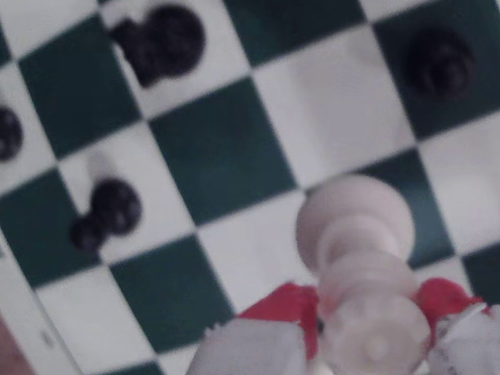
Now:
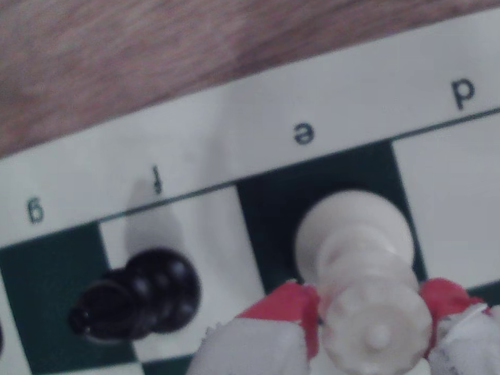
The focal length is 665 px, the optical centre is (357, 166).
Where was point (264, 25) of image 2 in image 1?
out of view
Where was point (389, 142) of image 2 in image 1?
out of view
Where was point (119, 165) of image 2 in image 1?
out of view
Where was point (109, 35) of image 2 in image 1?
out of view
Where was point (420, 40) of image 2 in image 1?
out of view
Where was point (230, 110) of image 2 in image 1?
out of view
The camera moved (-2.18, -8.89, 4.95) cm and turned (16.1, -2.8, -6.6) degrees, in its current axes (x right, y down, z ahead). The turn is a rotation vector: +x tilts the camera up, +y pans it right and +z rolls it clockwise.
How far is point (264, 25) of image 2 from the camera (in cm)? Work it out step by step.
In image 1: out of view, so can't triangulate
Depth: about 15.5 cm
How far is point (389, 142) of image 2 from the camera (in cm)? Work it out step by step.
In image 1: out of view, so can't triangulate
Depth: about 15.1 cm
